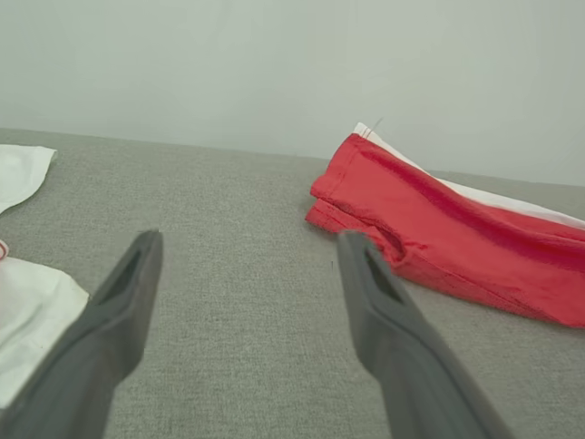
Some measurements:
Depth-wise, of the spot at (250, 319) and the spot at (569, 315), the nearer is the spot at (250, 319).
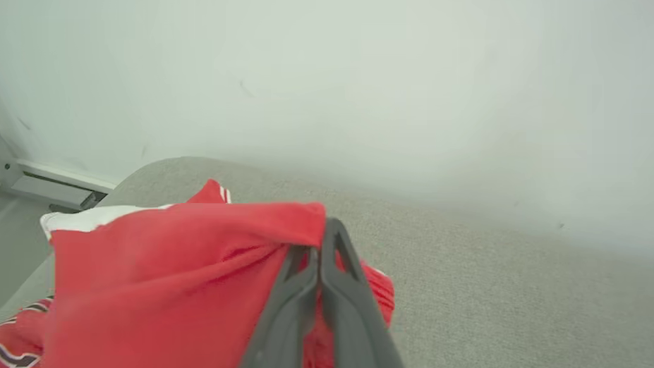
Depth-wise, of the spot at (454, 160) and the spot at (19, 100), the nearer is the spot at (454, 160).
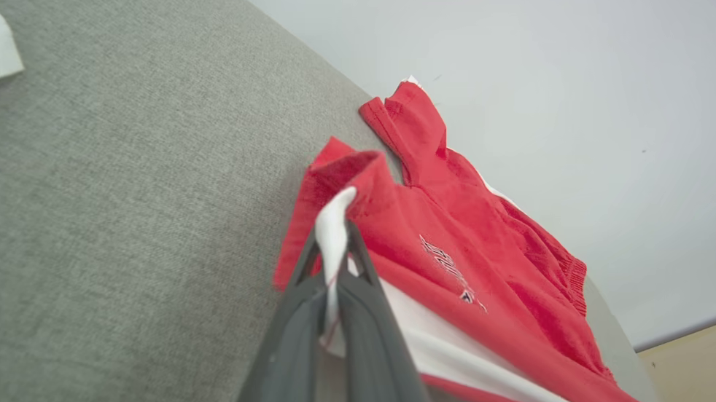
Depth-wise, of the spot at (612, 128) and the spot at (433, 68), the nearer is the spot at (433, 68).
